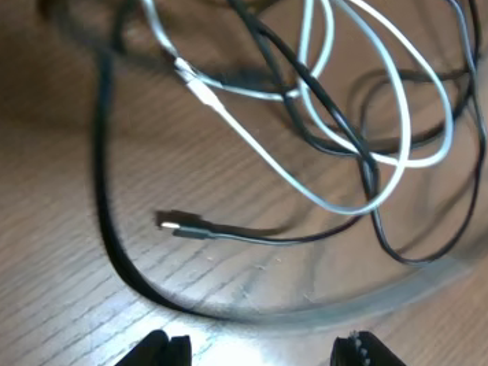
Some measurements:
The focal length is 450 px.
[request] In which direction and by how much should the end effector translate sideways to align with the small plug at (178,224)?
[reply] 0.040 m left
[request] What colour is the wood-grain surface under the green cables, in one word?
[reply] Brown; the cables are black and white, not green.
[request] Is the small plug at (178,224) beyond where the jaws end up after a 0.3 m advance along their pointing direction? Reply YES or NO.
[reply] NO
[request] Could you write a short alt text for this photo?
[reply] Black and white cables lie tangled on a brown wood-grain surface.
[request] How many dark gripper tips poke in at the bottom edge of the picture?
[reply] Two dark tips
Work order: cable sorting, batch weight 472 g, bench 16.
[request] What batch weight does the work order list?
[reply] 472 g
